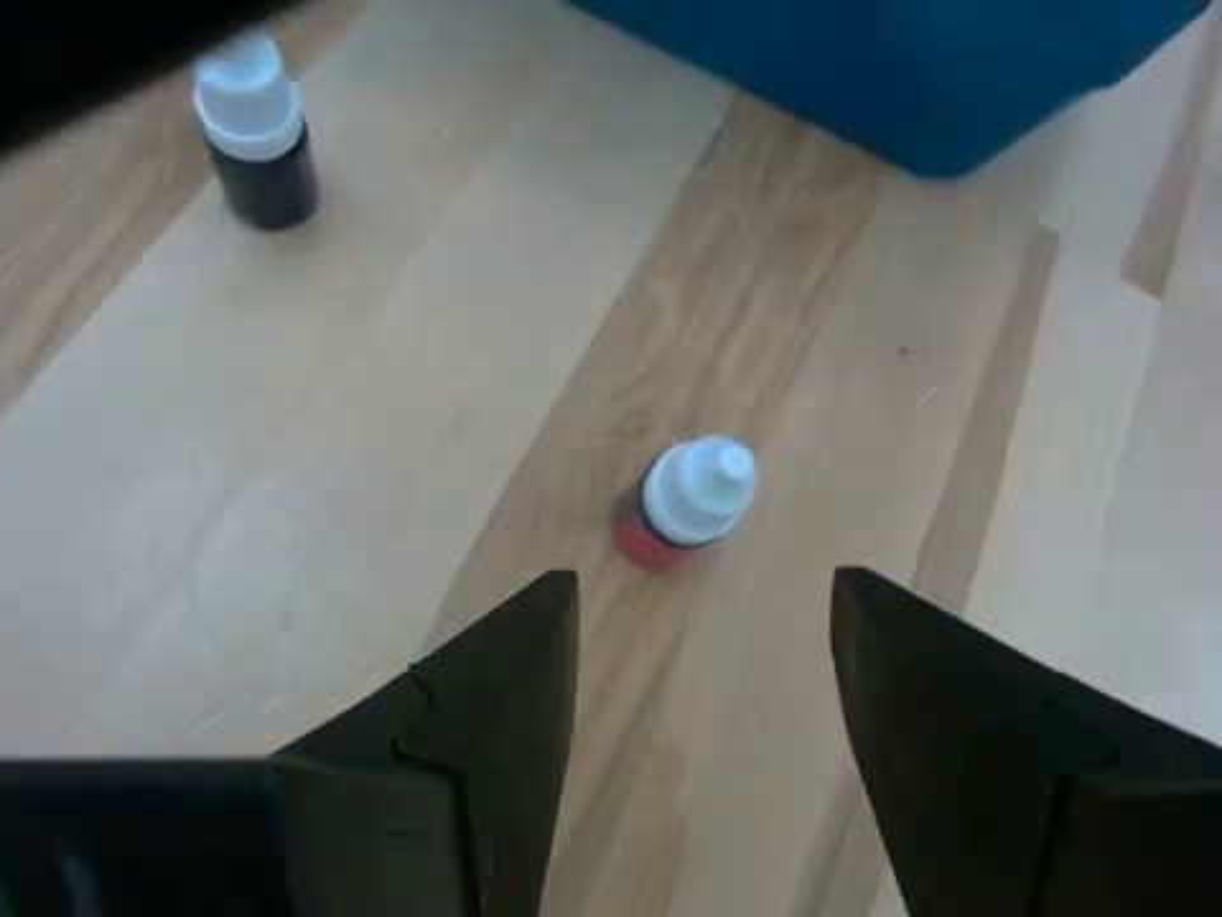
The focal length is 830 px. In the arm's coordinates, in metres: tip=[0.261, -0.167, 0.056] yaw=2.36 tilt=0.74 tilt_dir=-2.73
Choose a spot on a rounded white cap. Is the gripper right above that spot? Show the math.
Rounded white cap: pixel (691, 500)
Spot straight below the gripper: (587, 660)
Error right in the image ≈ 0.008 m
Error up in the image ≈ 0.023 m
Image right, in the arm's axes = (cos(yaw), sin(yaw)) = (cos(2.36), sin(2.36)) = (-0.710, 0.704)
Image up, in the arm's axes = (-sin(yaw), cos(yaw)) = (-0.704, -0.710)
Move = error right · image right + error up · image up = 0.008 · (-0.710, 0.704) + 0.023 · (-0.704, -0.710) = (-0.022, -0.011) m
New position = tip + move = (0.261, -0.167) + (-0.022, -0.011) = (0.239, -0.178) m
Distance to move = √((-0.022)² + (-0.011)²) = 0.025 m
Lined up (within 0.02 m)? 0.025 ≥ 0.02, so no
